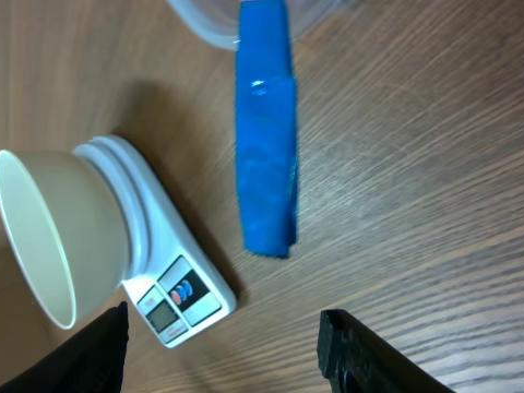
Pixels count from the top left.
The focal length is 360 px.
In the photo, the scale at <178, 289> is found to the left of the gripper.
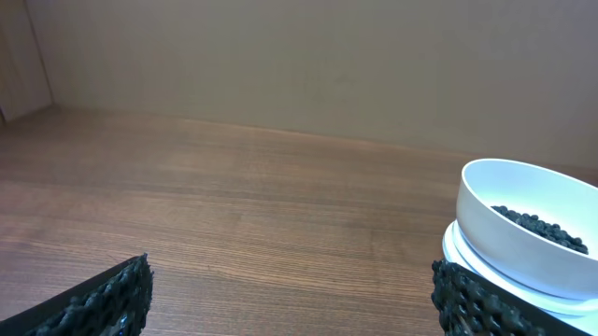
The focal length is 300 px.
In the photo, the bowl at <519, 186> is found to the right of the gripper.
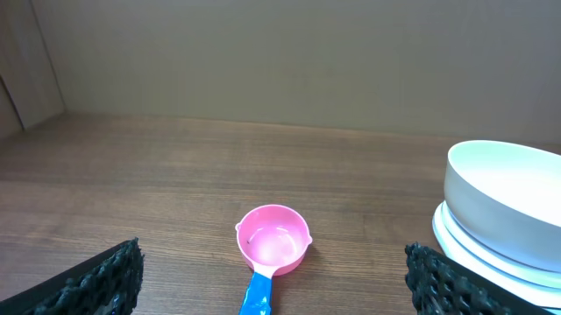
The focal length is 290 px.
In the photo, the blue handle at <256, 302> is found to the left of the gripper.
